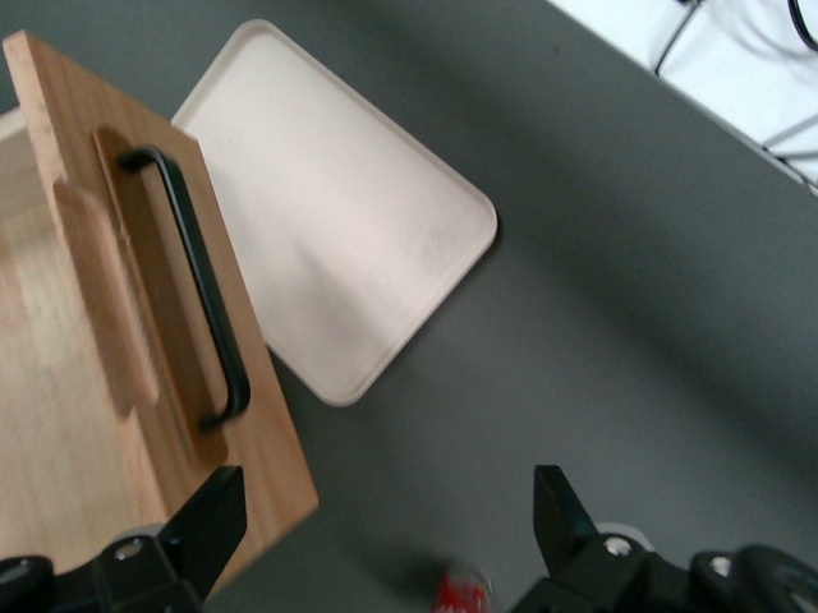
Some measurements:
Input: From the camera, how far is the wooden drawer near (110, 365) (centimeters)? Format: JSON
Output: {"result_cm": 23.7}
